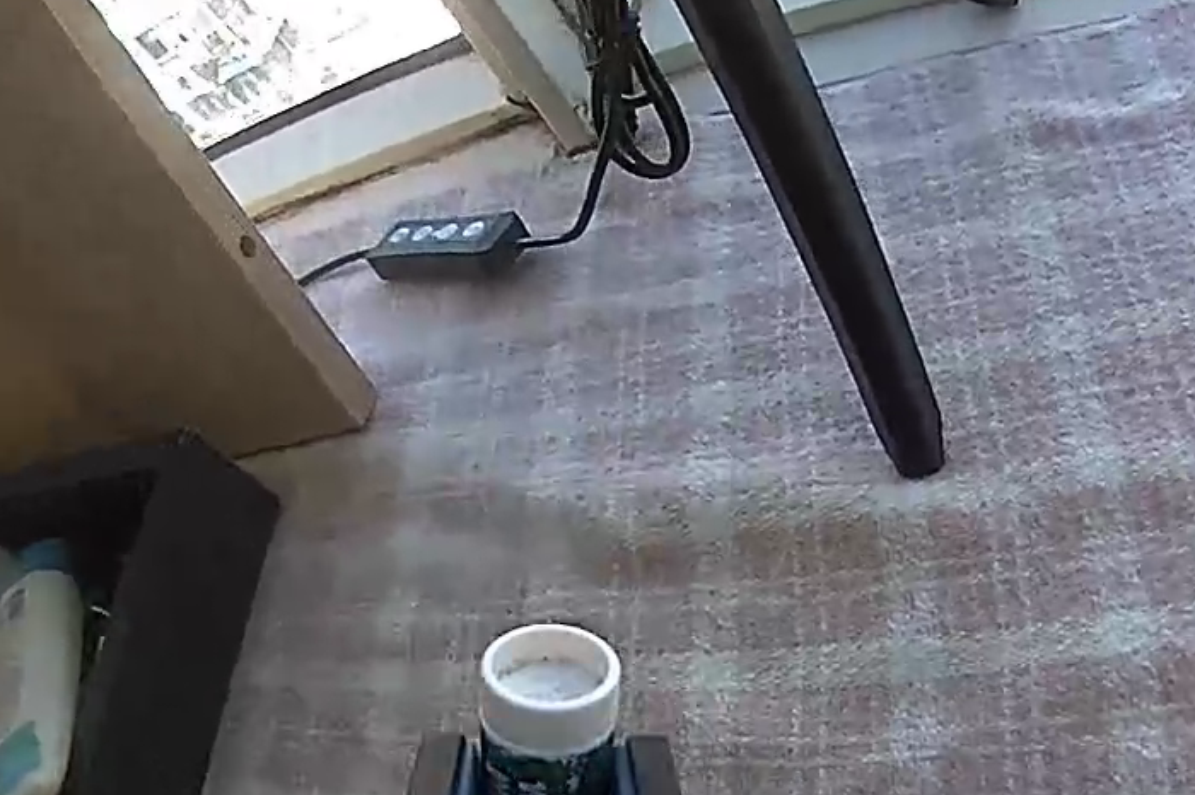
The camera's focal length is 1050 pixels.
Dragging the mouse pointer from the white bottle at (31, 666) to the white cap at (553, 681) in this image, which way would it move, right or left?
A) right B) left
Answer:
A
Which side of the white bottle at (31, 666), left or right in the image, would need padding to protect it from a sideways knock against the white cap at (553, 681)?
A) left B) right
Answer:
B
